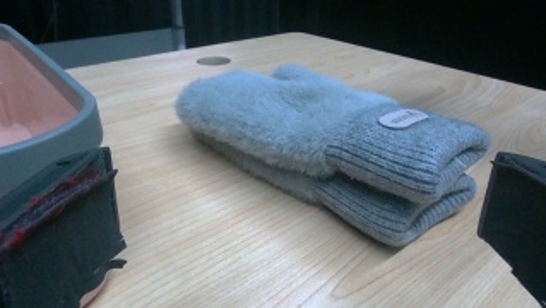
Operator: does point (163, 219) sit closer to the lens than point (461, 89) does
Return a boolean.
Robot: True
Operator: State how much farther from the camera point (139, 35) is than point (238, 284).
Robot: Around 135.3 cm.
Operator: Estimate how far the cuffs at (334, 149) lies from point (461, 89) in the physical scene.
Robot: Around 31.9 cm.
Operator: How far is the cuffs at (334, 149) from me, looking through this camera?
Robot: Around 20.6 cm.
Operator: How far back from the lens is point (151, 283)?
Robot: Around 18.0 cm.
Operator: depth from camera for point (466, 238)
Robot: Around 21.7 cm.
Operator: how far apart point (238, 284) and point (163, 219)
Robot: Around 6.9 cm.
Operator: Measure point (48, 77) to point (466, 238), straight line.
Robot: Around 25.3 cm.
